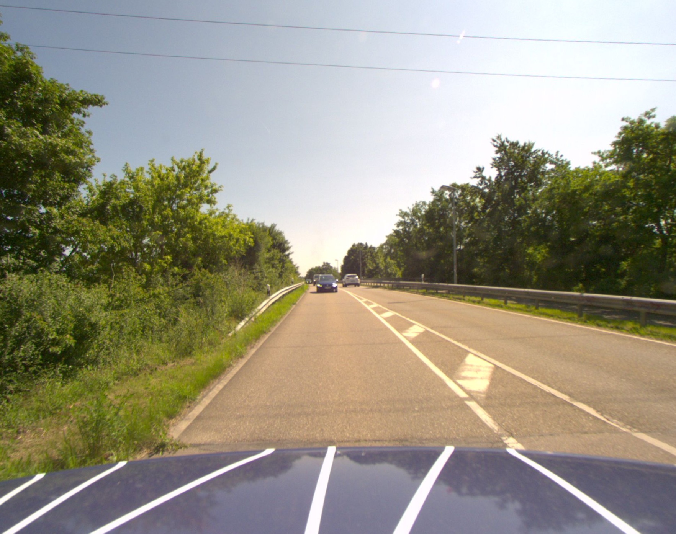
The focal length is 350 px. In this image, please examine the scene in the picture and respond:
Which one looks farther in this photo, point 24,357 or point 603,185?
point 603,185

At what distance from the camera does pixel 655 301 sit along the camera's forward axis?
1331 centimetres

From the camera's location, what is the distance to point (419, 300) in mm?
19925

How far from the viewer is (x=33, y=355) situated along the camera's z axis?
205 inches

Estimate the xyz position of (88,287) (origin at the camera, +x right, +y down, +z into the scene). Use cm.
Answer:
(-801, 66, 1105)

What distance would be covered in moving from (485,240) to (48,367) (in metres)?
28.1

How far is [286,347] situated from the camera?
7858mm

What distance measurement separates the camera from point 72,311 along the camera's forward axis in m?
5.77

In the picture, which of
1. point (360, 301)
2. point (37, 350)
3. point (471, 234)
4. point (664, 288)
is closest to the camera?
point (37, 350)

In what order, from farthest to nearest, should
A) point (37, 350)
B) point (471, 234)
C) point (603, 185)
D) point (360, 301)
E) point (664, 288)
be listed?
point (471, 234), point (360, 301), point (603, 185), point (664, 288), point (37, 350)

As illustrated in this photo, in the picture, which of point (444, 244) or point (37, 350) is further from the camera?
point (444, 244)

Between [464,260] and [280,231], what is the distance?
674 inches

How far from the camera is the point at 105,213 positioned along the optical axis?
9316 millimetres

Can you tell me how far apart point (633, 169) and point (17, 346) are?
18.2 m

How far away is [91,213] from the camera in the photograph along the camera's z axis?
978cm

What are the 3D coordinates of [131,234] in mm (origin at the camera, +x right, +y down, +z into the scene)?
(-7255, -1116, 12135)

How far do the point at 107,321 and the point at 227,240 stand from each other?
6844mm

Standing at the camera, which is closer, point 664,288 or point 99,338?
point 99,338

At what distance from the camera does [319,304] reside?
18368 mm

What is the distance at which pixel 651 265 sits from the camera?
13150 millimetres

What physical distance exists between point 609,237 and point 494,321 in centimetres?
1009

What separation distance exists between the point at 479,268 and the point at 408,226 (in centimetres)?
1119

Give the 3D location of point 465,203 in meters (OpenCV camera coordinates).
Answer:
(12.14, -6.03, 33.42)
